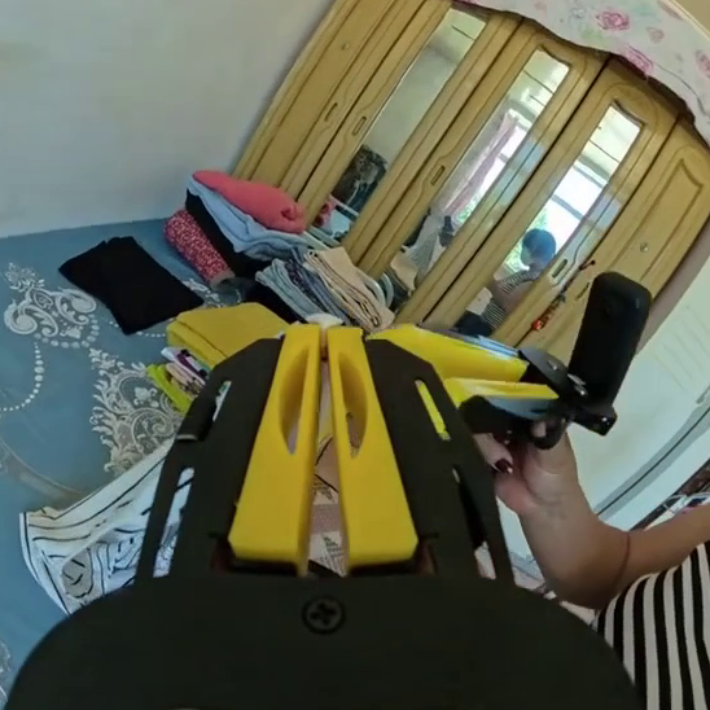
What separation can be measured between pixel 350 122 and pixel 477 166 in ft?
1.92

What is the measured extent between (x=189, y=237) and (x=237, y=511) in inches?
54.27

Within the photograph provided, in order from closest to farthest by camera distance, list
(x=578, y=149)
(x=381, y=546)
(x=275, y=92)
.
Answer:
1. (x=381, y=546)
2. (x=578, y=149)
3. (x=275, y=92)

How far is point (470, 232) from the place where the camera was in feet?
4.93

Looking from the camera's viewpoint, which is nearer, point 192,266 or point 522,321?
point 192,266

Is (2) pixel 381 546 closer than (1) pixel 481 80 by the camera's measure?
Yes

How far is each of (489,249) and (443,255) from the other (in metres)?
0.20

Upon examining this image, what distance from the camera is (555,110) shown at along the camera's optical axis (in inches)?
47.38

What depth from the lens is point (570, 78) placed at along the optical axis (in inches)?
43.95

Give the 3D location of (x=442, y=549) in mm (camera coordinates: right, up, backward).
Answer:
(17, -37, -64)

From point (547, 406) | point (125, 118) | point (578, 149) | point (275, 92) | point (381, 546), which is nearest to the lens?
point (381, 546)

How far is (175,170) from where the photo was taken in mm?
1283

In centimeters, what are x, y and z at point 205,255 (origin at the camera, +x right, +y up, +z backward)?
(-53.6, 35.6, -121.1)

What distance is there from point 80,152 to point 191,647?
1315 millimetres

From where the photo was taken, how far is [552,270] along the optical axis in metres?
1.47

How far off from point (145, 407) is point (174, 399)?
0.07 m

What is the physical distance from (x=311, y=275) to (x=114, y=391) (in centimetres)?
67.5

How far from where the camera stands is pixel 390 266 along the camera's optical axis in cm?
162.2

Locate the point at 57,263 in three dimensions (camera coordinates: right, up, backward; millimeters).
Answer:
(-867, 263, -824)

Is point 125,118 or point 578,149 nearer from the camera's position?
point 125,118

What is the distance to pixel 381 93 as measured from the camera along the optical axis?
1338 millimetres

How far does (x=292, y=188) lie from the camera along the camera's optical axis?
5.103 ft

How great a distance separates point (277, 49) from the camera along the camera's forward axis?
1266 mm
